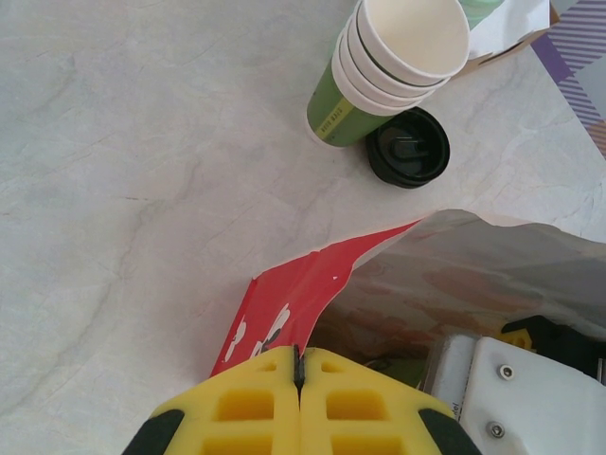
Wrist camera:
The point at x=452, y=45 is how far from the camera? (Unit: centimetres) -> 26.4 centimetres
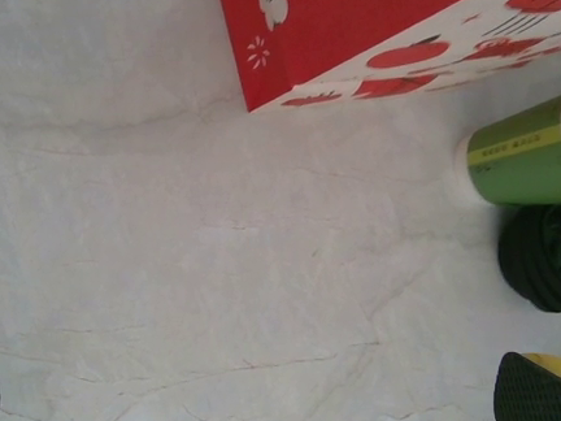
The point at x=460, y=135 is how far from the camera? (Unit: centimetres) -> 43.2 centimetres
